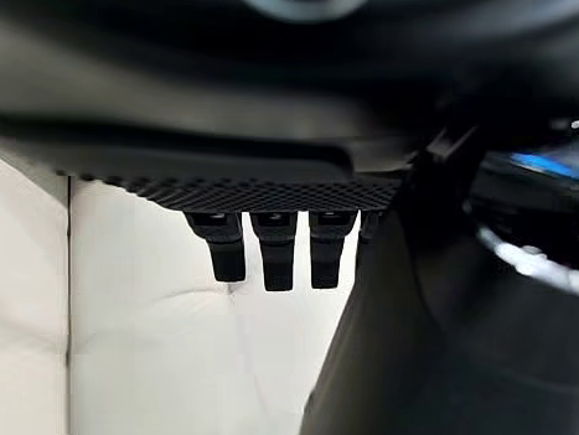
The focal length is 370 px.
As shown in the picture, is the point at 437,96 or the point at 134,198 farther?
the point at 134,198

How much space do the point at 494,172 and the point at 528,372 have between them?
3.1 cm

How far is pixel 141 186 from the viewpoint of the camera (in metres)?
0.08

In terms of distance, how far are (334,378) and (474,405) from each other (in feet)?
0.10

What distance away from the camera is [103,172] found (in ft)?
0.23

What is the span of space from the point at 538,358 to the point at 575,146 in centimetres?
3.3

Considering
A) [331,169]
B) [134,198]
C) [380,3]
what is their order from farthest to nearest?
[134,198] > [331,169] > [380,3]

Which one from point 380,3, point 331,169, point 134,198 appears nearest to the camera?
point 380,3

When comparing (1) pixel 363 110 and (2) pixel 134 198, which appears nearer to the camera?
(1) pixel 363 110

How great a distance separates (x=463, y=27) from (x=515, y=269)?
0.107ft

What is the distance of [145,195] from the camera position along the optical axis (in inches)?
3.43

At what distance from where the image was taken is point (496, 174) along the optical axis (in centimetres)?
5.7

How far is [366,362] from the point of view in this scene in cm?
7.0

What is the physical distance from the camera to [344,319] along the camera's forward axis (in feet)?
0.27

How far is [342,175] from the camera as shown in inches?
2.80

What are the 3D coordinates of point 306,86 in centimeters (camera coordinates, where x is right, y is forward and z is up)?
(0.2, 5.3, 1.8)

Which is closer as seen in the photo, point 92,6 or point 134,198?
point 92,6

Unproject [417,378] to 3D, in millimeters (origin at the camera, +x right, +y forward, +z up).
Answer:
(22, 62, -28)

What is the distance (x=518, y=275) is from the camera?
51 millimetres

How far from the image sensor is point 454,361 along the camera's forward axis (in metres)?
0.06

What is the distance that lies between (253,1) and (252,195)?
0.05 metres

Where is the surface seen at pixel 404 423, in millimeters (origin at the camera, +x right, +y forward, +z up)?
(21, 64, -37)
